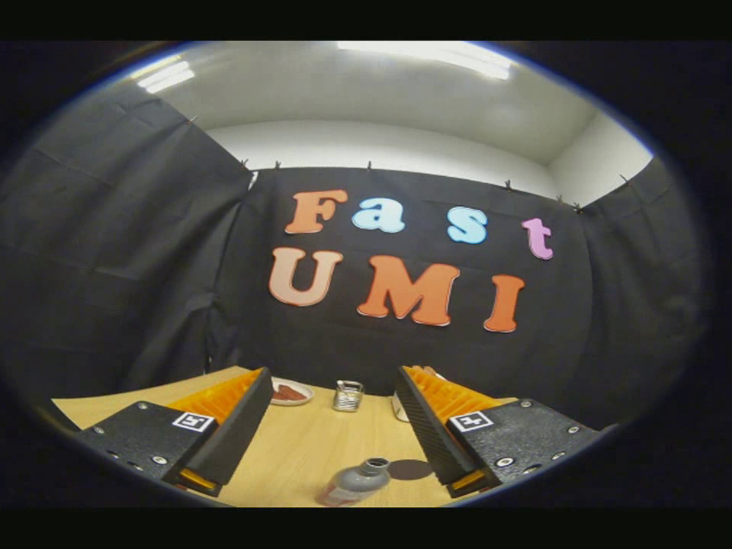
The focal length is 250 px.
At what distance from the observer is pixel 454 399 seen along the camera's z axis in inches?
3.69

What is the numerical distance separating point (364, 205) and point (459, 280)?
1.665 ft

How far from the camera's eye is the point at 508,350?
0.806m

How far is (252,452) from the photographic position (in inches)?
14.06

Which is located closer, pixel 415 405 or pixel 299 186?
pixel 415 405

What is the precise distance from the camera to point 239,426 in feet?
0.235

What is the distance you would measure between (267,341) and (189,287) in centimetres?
42.1

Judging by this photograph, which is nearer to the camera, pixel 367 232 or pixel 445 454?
pixel 445 454

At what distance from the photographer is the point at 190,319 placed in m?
0.824

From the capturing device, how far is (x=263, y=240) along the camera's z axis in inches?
40.50

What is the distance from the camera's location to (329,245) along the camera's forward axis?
3.213 ft

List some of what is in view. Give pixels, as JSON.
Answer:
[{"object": "bottle", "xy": [357, 483]}, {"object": "plate", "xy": [291, 392]}, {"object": "table", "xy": [300, 450]}, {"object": "cup", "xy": [348, 396]}]

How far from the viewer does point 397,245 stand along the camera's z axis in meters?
0.947

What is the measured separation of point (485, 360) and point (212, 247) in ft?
4.043

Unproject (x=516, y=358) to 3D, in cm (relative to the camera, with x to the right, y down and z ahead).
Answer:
(60.2, 35.7, 79.2)

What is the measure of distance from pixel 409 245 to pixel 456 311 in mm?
330

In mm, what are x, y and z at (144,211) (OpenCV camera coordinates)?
(-741, -266, 578)

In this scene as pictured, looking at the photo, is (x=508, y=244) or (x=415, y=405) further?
(x=508, y=244)
